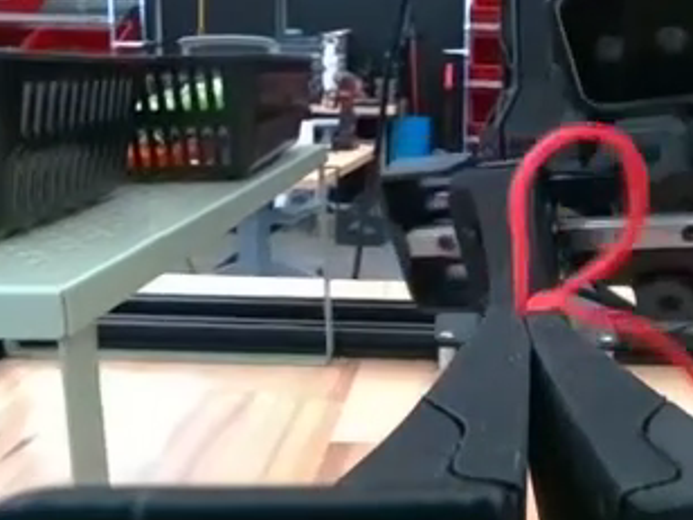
### I wonder if the spot at pixel (172, 293) is further away from the camera than the spot at pixel (66, 172). Write 1 for yes and 0 for no.
1

### Tell me how far it is between the spot at pixel (66, 172) and the spot at pixel (354, 410).
24.3 centimetres

### From the viewpoint of this shot, is the spot at pixel (664, 102) under 9 centimetres away? Write 1 for yes and 0 for no.
0

### What's the distance from my viewpoint to the spot at pixel (637, 260)?
21.4 centimetres

